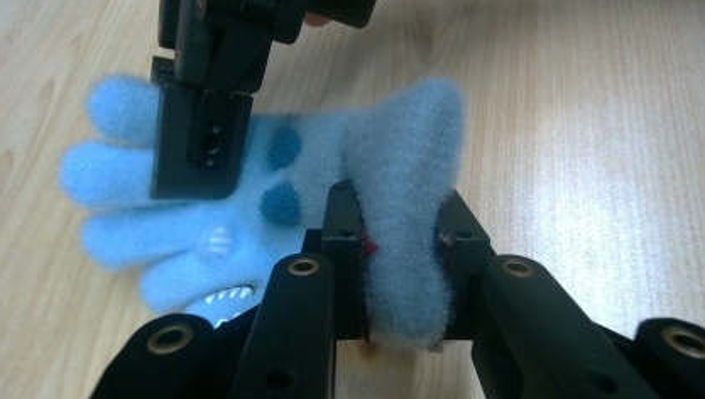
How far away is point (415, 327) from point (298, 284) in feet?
0.091

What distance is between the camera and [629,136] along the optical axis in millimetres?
135

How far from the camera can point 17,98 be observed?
222 mm

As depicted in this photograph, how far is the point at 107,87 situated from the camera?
0.103m

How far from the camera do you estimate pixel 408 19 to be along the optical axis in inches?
7.14

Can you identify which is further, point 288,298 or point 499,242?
point 499,242

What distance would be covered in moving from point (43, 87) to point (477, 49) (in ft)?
0.823

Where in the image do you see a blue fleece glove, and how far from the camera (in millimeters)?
(251, 215), 107 millimeters

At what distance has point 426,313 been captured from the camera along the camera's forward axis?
0.076m

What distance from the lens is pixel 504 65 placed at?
15.9 cm

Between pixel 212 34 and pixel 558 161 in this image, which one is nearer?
pixel 212 34

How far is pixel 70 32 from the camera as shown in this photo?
0.784 ft

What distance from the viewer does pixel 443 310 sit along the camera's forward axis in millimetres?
77

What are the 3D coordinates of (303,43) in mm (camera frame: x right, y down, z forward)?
(-25, -81, 190)

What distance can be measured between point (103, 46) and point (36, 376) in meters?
0.185

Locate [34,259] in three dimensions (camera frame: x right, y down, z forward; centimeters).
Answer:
(-14.7, 2.8, 17.0)

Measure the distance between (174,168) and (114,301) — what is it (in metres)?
0.082

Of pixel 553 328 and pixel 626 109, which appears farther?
pixel 626 109
